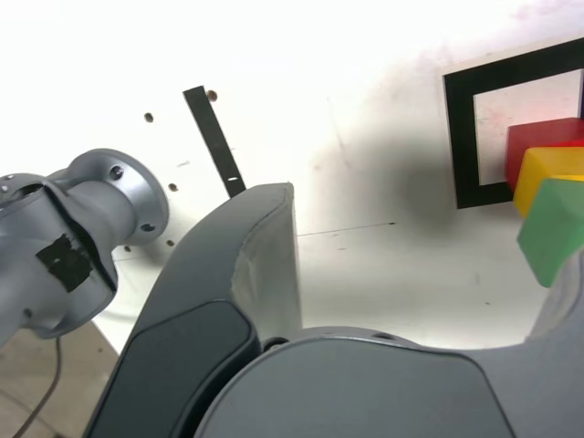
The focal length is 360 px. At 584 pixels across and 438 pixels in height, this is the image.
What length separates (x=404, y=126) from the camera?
0.262m

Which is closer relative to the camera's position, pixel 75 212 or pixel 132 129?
pixel 75 212

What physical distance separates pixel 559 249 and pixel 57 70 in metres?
0.378

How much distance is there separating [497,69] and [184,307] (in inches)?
9.87

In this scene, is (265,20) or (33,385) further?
(33,385)

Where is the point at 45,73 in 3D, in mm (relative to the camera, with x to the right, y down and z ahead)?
(-209, -125, 302)

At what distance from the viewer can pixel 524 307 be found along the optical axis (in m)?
0.324

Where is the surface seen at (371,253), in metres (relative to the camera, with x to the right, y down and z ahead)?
(0.076, 0.031, 0.328)

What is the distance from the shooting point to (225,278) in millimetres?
79

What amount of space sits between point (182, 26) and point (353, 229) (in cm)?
21.1

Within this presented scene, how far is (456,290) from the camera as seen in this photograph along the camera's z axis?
33.0cm

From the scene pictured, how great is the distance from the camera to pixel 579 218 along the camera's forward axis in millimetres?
157

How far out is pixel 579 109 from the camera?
23.2cm

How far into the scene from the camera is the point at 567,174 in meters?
0.182

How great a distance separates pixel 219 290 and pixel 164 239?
321 millimetres

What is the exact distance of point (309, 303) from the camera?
14.94 inches

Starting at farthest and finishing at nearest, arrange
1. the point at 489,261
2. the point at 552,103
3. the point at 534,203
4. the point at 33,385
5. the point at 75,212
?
the point at 33,385 > the point at 489,261 > the point at 75,212 > the point at 552,103 > the point at 534,203
